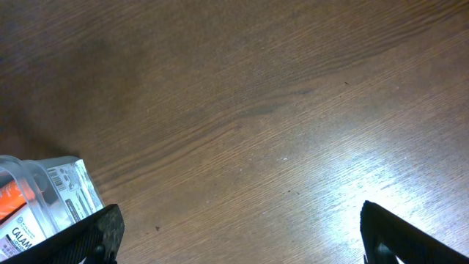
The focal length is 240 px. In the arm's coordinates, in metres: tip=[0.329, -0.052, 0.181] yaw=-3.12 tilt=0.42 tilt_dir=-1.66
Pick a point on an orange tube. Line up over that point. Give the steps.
Orange tube: at (12, 199)
Going straight down, the gripper lands at: (224, 158)
Offset right in the image ≈ -0.225 m
Offset up in the image ≈ -0.040 m
Image right, in the arm's axes = (cos(yaw), sin(yaw)) = (cos(-3.12), sin(-3.12)) = (-1.000, -0.022)
Image up, in the arm's axes = (-sin(yaw), cos(yaw)) = (0.022, -1.000)
Move = offset right · image right + offset up · image up = -0.225 · (-1.000, -0.022) + (-0.040) · (0.022, -1.000) = (0.224, 0.045) m
New position = tip + move = (0.329, -0.052) + (0.224, 0.045) = (0.553, -0.007) m
Distance to move = √(0.224² + 0.045²) = 0.228 m
Lined up before moving (within 0.02 m)? 0.228 ≥ 0.02, so no
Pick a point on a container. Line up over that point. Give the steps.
Container: at (54, 183)
Going straight down, the gripper lands at: (224, 158)
Offset right in the image ≈ -0.154 m
Offset up in the image ≈ -0.015 m
Image right, in the arm's axes = (cos(yaw), sin(yaw)) = (cos(-3.12), sin(-3.12)) = (-1.000, -0.022)
Image up, in the arm's axes = (-sin(yaw), cos(yaw)) = (0.022, -1.000)
Move = offset right · image right + offset up · image up = -0.154 · (-1.000, -0.022) + (-0.015) · (0.022, -1.000) = (0.154, 0.018) m
New position = tip + move = (0.329, -0.052) + (0.154, 0.018) = (0.483, -0.034) m
Distance to move = √(0.154² + 0.018²) = 0.155 m
Lined up before moving (within 0.02 m)? 0.155 ≥ 0.02, so no
